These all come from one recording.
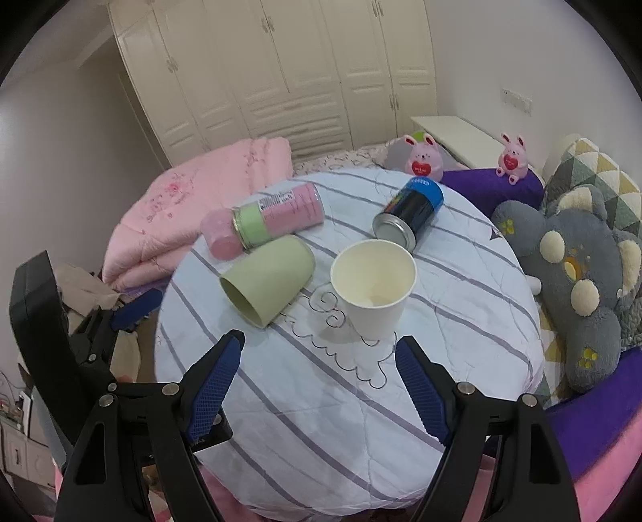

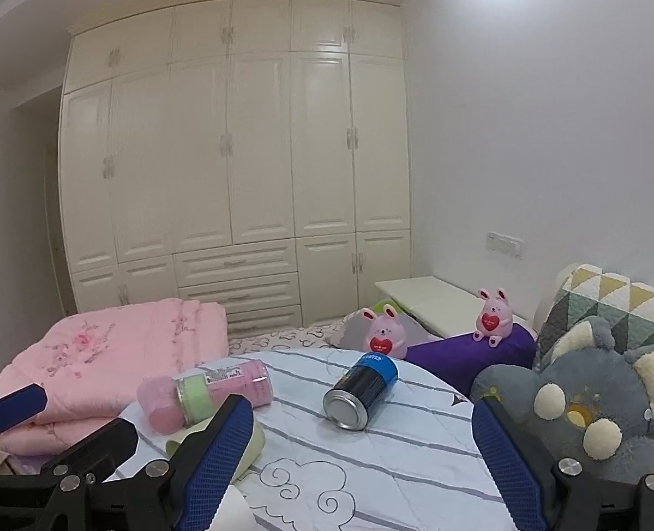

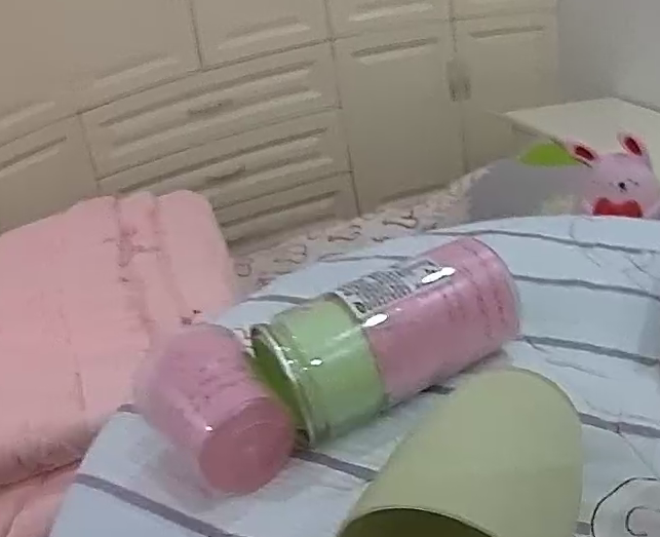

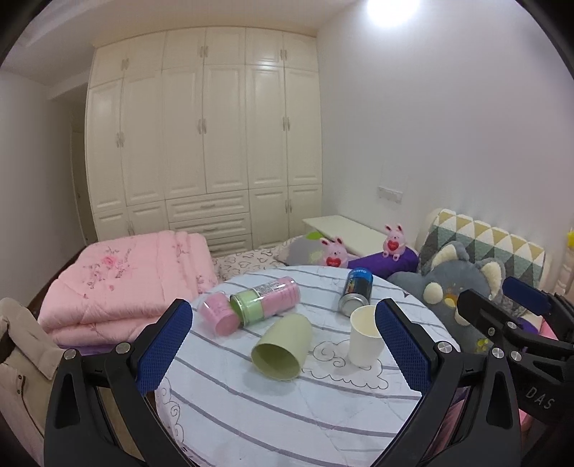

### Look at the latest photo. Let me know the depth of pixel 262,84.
175.6 cm

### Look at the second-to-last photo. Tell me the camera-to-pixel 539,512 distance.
18.4 cm

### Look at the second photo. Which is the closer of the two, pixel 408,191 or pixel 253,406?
Pixel 253,406

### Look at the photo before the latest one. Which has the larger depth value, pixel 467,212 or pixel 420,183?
Pixel 420,183

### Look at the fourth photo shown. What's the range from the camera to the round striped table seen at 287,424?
21.1 cm

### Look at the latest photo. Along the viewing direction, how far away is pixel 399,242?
94.0 cm

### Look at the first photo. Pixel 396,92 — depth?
147.1 cm

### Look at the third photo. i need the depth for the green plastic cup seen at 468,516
16.9 cm

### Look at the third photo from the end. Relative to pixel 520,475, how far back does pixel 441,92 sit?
163.3 cm

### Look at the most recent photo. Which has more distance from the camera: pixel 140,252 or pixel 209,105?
Pixel 209,105

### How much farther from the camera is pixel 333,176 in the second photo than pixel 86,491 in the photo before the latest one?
179.2 cm

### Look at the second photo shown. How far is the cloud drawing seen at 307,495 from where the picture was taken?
28.9 cm

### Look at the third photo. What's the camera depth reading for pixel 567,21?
194.1 cm

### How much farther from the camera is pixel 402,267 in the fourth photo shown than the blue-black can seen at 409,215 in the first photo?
64.0 cm

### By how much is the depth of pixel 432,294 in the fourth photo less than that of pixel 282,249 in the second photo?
140.5 cm

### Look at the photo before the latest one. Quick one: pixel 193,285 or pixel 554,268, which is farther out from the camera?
Pixel 193,285

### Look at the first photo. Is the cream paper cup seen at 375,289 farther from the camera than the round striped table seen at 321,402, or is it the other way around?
The cream paper cup

